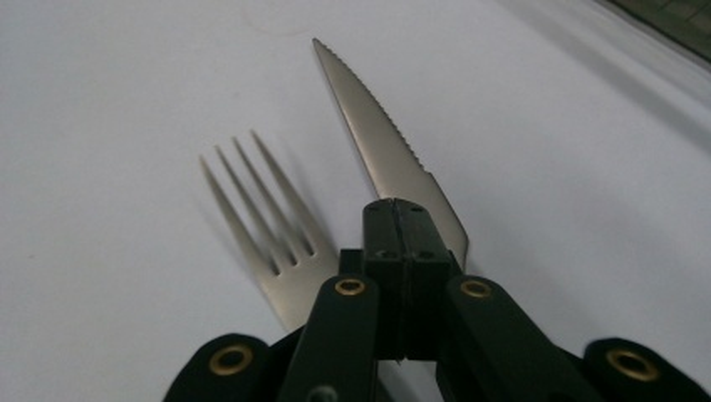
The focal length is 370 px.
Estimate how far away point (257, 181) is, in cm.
12.2
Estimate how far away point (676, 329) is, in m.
0.10
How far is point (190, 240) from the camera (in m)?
0.11
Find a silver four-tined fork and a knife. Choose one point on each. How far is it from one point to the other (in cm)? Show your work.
Silver four-tined fork: at (292, 265), depth ≈ 10.9 cm
Knife: at (401, 180), depth ≈ 10.6 cm
Gap across the image ≈ 4.1 cm
Depth gap = 10.9 - 10.6 = 0.3 cm
Total distance = sqrt(gap across the image^2 + depth gap^2) = sqrt(4.1^2 + 0.3^2) = 4.1 cm
